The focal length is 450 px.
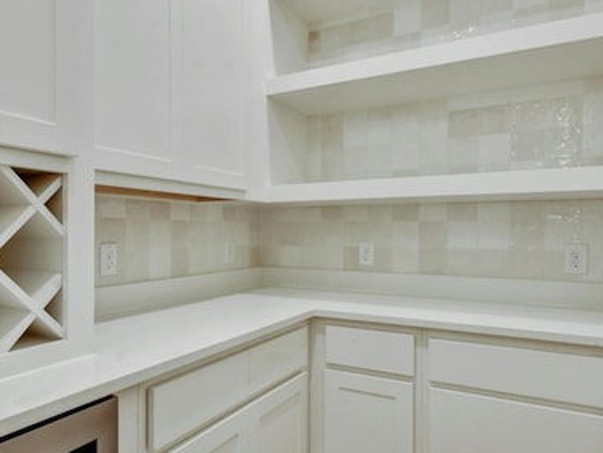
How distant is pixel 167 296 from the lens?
1791 millimetres

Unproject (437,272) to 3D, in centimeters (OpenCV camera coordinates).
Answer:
(62, 21, 214)

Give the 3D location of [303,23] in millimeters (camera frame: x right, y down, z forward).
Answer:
(-1, -1092, 2405)

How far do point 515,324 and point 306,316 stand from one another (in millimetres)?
707

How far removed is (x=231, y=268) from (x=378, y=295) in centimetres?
73

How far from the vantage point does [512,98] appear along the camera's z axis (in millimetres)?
2024

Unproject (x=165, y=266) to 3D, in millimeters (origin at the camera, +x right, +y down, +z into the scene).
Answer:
(-572, 167, 1826)

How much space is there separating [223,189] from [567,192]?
1251 millimetres

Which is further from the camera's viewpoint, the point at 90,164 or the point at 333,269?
the point at 333,269

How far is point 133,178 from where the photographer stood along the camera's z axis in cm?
132

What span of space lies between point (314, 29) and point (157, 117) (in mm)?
1383

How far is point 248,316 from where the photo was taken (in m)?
1.62

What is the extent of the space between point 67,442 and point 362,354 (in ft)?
3.68

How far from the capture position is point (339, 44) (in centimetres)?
238

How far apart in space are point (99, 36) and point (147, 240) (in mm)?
811

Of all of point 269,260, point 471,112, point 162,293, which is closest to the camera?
point 162,293

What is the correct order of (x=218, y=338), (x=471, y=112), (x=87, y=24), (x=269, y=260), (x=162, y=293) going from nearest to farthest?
1. (x=87, y=24)
2. (x=218, y=338)
3. (x=162, y=293)
4. (x=471, y=112)
5. (x=269, y=260)

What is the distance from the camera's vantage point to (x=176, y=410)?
1090mm

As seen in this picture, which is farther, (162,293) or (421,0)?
(421,0)

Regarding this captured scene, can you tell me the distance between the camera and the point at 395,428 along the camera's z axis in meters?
1.66

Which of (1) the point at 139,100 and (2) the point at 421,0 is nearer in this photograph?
(1) the point at 139,100

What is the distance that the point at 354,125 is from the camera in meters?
2.36

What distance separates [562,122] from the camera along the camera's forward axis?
1.95 metres
